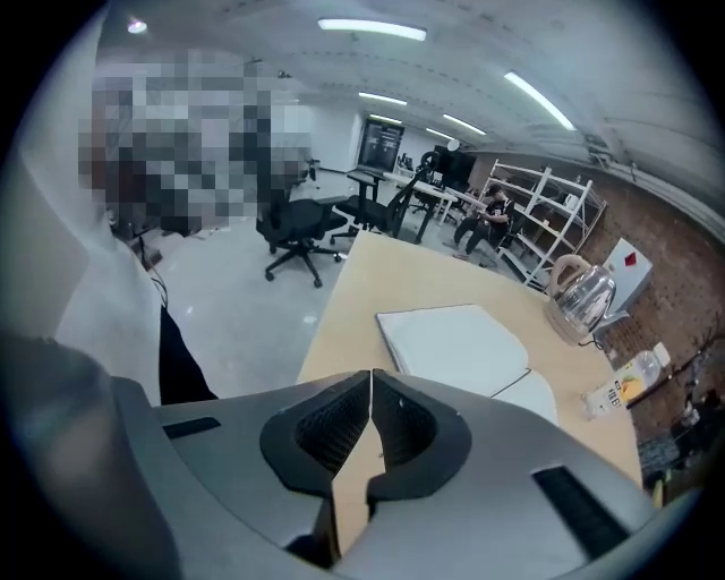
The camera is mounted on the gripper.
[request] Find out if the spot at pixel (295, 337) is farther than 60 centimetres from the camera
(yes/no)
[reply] Yes
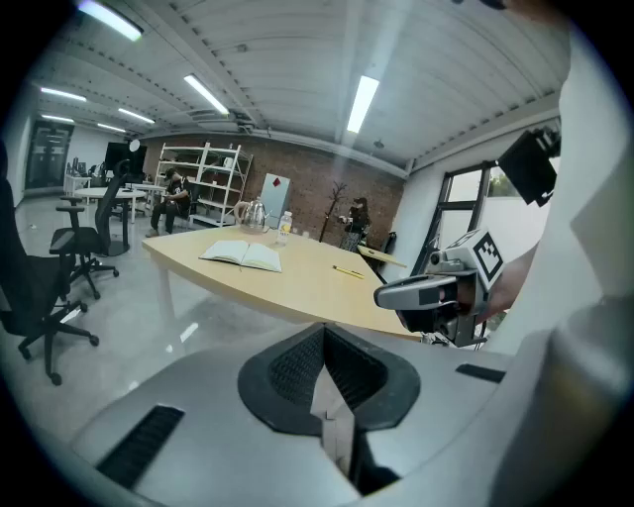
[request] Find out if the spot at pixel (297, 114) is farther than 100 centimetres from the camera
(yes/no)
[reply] Yes
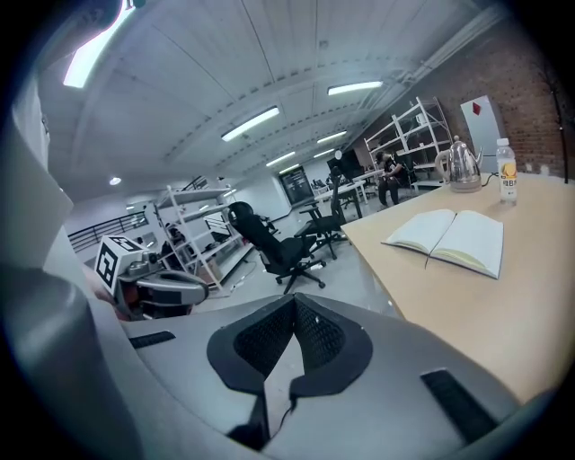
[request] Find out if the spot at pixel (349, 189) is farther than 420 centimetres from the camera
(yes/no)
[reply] No
